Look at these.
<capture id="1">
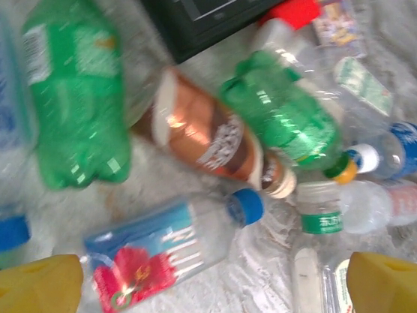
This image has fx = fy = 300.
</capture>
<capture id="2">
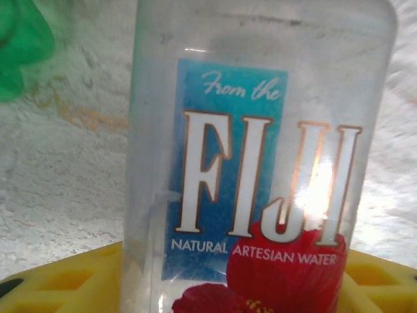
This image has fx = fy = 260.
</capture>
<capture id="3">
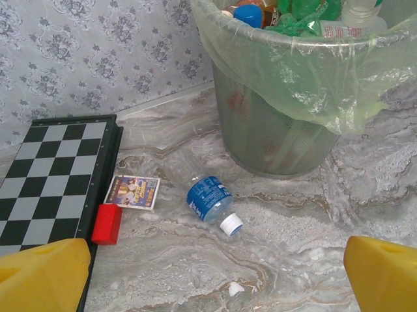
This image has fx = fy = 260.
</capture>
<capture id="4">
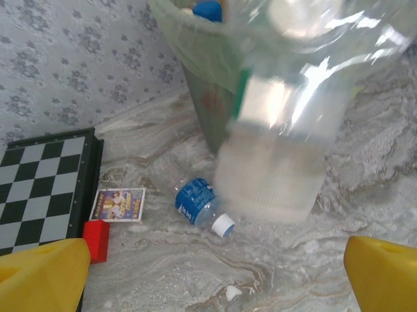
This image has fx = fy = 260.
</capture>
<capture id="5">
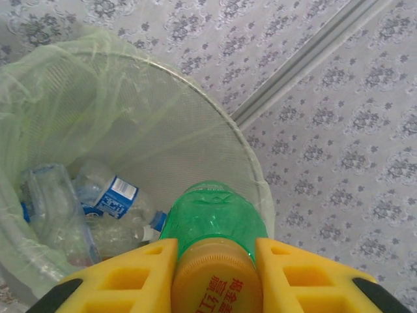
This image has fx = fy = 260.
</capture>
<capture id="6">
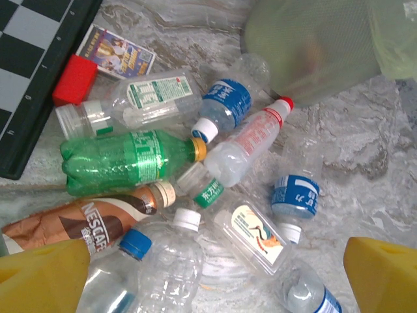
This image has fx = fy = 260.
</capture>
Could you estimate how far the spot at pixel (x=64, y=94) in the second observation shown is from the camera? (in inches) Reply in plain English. Somewhere near 4.9 in.
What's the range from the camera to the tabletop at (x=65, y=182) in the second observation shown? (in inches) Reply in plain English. I'd say 5.2 in.
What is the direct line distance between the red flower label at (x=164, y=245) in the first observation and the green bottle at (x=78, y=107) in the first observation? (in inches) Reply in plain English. My estimate is 4.2 in.
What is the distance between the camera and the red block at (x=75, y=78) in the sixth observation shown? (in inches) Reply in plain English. Looks like 11.5 in.
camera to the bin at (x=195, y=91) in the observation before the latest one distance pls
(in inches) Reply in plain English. It's 13.1 in away.
